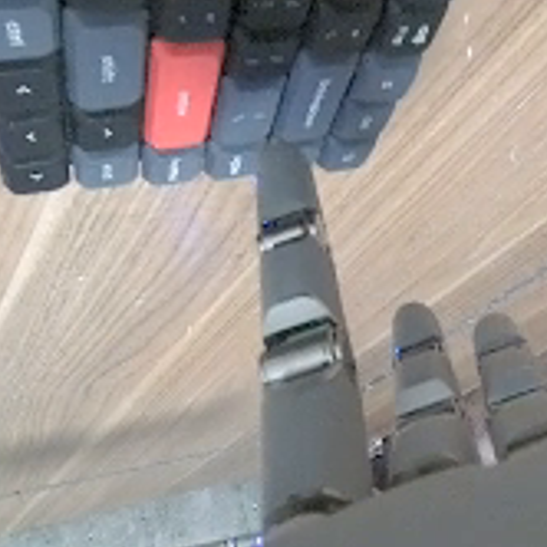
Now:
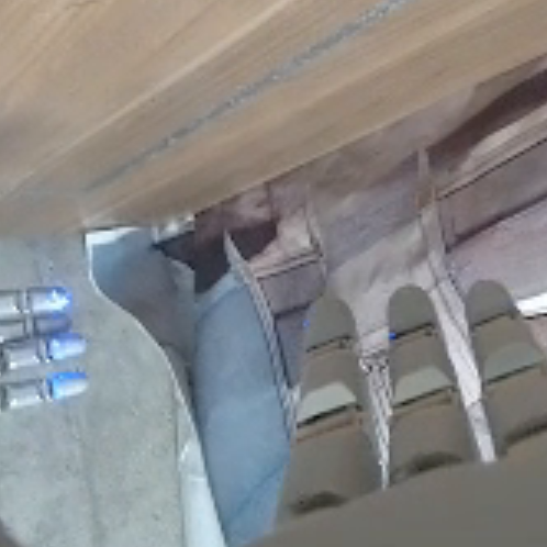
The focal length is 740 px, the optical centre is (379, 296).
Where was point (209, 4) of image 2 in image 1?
[414, 281]
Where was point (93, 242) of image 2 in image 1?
hidden
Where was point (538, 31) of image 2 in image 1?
out of view
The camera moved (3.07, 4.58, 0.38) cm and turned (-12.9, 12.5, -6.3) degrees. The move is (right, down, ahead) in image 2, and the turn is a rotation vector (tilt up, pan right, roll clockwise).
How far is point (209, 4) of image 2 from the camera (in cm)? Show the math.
Same point in image 1: (414, 281)
Lens distortion: small, but non-square pixels can throw off triangulation
Estimated depth ≈ 44.6 cm
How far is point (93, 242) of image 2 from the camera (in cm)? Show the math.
Same point in image 1: hidden, so can't triangulate
Estimated depth ≈ 105.7 cm
